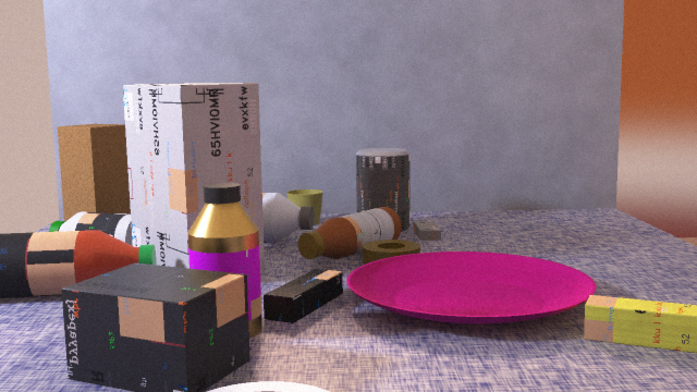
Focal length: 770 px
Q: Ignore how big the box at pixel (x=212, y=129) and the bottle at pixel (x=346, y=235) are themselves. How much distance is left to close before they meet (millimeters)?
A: 53
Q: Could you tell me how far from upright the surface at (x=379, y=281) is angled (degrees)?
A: 69
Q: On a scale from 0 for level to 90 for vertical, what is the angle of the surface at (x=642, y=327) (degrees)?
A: 90
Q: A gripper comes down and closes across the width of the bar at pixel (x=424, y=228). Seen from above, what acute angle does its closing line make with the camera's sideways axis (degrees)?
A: 3
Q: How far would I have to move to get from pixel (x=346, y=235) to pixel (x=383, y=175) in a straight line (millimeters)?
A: 168
